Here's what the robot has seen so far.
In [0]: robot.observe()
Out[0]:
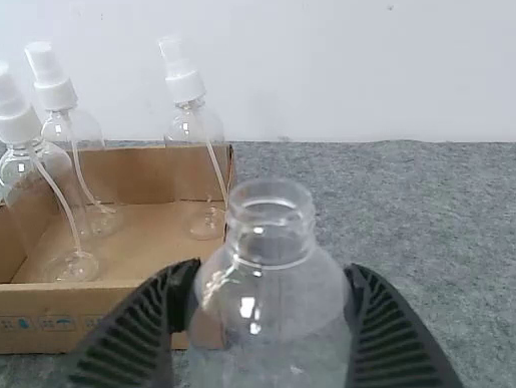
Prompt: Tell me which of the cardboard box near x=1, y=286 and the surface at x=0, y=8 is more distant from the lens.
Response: the surface at x=0, y=8

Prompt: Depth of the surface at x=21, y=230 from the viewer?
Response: about 33.7 cm

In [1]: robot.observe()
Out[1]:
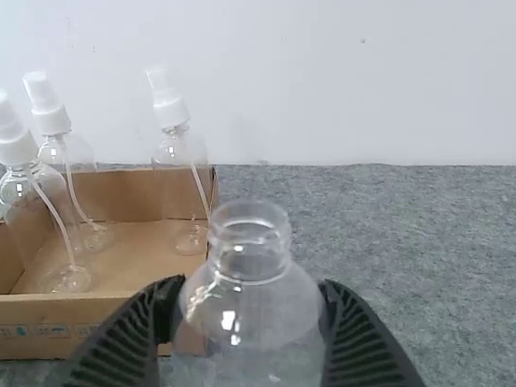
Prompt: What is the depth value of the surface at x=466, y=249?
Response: about 34.6 cm

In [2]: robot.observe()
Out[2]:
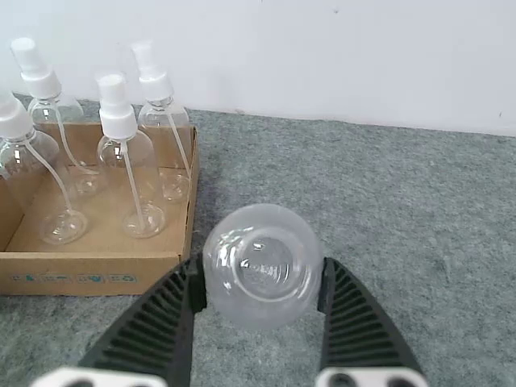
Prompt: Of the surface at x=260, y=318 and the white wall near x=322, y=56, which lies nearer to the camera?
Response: the surface at x=260, y=318

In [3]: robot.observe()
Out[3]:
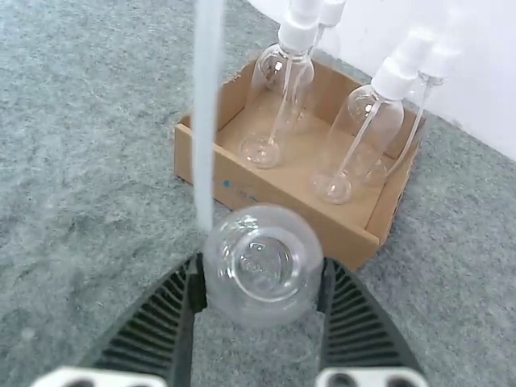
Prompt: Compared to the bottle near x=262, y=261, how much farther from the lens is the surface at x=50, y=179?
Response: about 13.0 cm

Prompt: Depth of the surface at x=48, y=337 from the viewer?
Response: about 19.9 cm

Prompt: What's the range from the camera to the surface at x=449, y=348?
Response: about 24.9 cm

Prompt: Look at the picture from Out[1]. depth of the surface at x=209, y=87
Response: about 45.2 cm

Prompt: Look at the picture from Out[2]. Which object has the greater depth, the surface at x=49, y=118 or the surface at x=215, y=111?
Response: the surface at x=215, y=111

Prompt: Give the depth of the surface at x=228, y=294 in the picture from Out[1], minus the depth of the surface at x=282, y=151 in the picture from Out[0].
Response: -34.6 cm

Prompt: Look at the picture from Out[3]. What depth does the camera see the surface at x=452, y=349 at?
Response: about 25.0 cm

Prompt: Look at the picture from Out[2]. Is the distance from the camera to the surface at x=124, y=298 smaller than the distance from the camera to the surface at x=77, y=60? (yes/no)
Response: yes

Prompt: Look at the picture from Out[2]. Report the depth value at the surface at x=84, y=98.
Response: about 47.4 cm

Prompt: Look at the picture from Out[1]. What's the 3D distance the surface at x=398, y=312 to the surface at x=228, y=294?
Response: about 21.1 cm

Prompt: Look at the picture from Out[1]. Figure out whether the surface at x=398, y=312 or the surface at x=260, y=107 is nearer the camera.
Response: the surface at x=398, y=312

